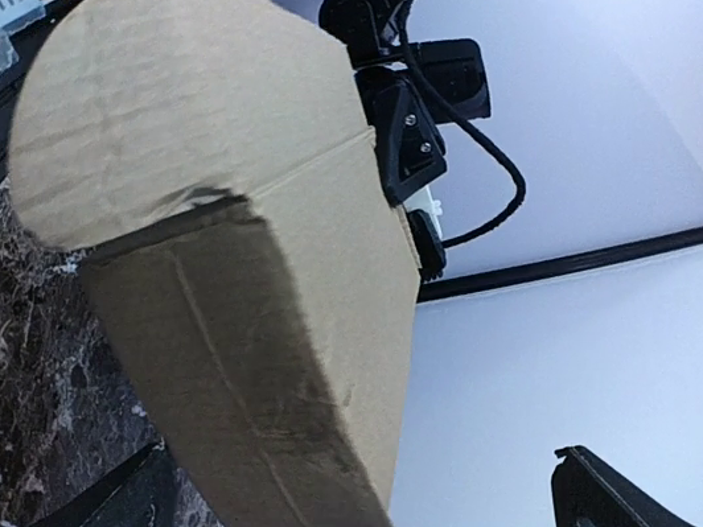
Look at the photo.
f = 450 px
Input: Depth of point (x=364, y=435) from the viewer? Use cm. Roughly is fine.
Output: Approximately 10 cm.
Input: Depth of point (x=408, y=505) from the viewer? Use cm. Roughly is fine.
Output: Approximately 71 cm.
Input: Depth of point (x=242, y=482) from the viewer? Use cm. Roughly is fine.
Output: Approximately 10 cm.
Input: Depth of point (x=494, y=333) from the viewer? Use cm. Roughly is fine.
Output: Approximately 90 cm.
